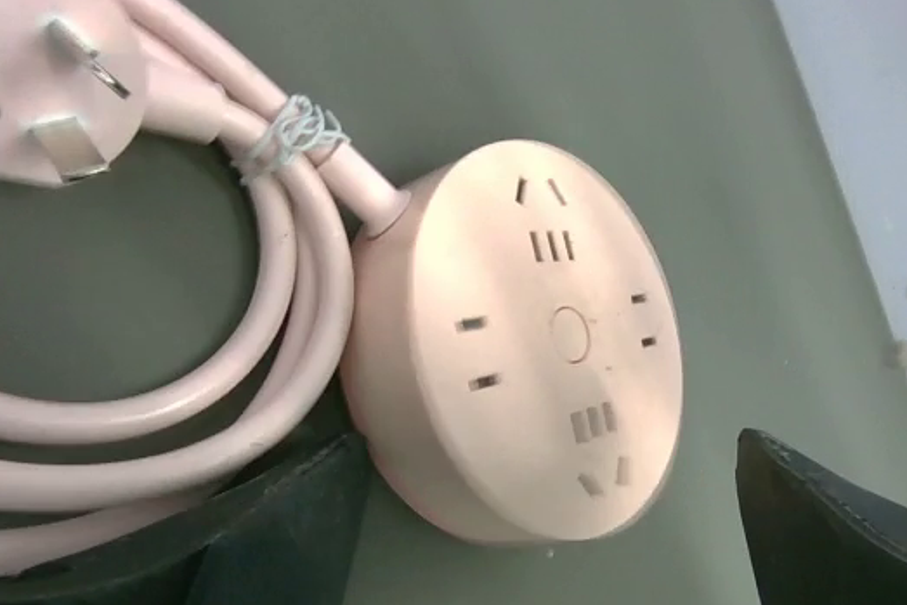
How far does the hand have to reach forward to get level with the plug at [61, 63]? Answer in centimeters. 1.2
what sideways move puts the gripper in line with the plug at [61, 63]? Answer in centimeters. left: 7.0
